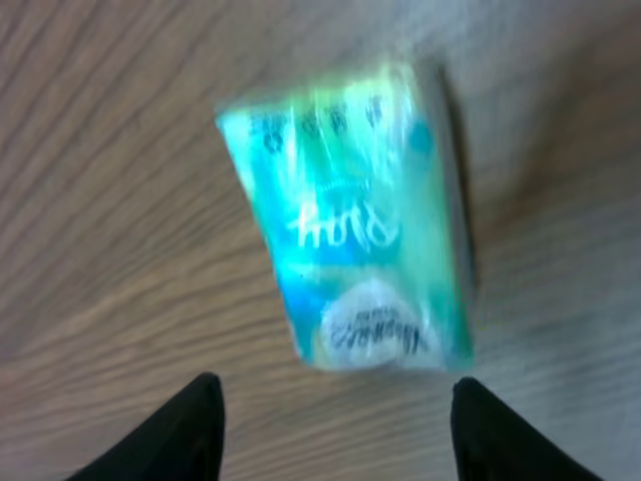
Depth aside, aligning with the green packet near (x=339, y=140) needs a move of 0 inches to the left and 2 inches up.
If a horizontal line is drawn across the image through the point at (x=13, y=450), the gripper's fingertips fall above it.
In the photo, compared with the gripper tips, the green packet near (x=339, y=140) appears higher.
